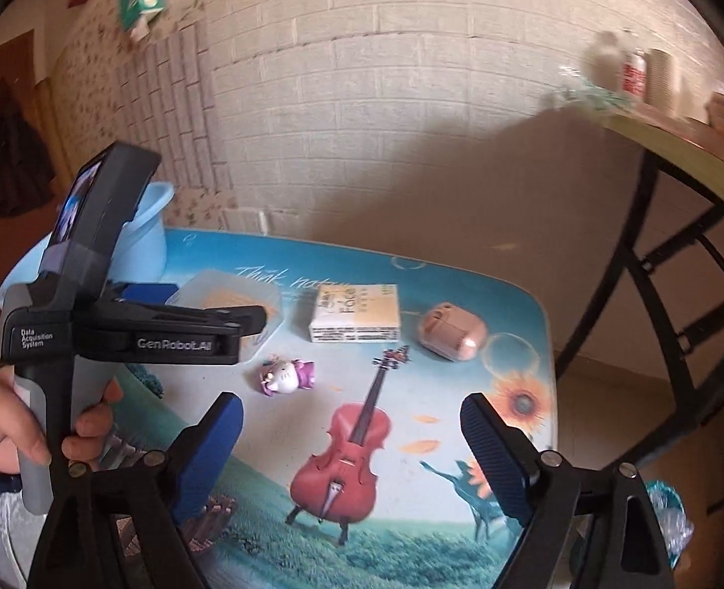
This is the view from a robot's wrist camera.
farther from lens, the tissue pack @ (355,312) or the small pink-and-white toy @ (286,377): the tissue pack
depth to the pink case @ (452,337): 19.5 centimetres
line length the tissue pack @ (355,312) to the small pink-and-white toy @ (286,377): 6.9 centimetres
